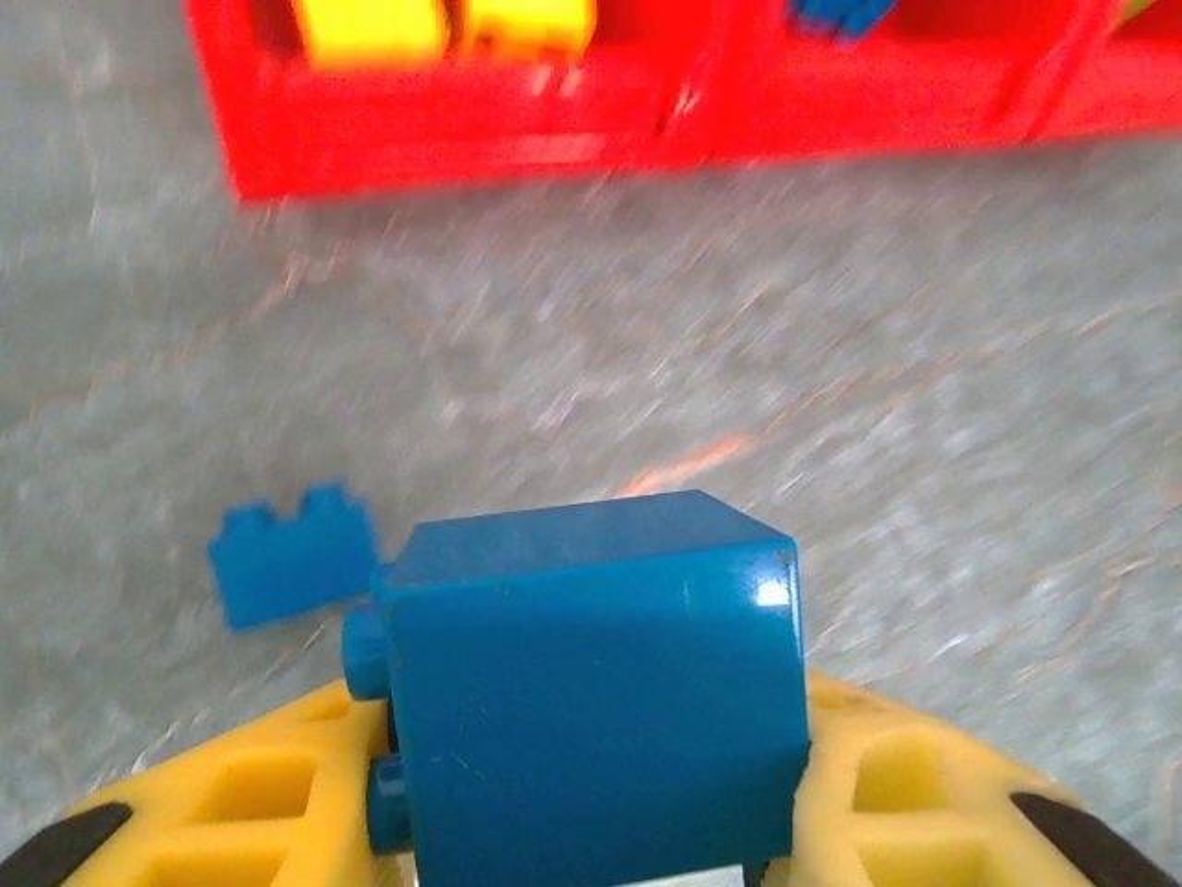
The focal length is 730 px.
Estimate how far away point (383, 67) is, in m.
0.149
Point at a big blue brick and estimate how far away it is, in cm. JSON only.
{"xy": [591, 701], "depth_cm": 6.6}
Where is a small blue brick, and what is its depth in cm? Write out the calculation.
Pixel: (292, 557)
Edges: (213, 577), (371, 532)
Span in the image = √((371 - 213)² + (577 - 532)²) = 164 px
Real span ≈ 3.2 cm
Depth = focal length × real span / span in the image = 730 × 3.2 / 164 = 14.2 cm
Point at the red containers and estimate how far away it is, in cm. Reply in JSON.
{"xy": [553, 139], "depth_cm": 17.0}
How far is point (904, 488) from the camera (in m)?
0.235
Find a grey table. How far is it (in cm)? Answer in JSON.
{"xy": [885, 444], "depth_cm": 23.6}
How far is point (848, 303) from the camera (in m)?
0.240
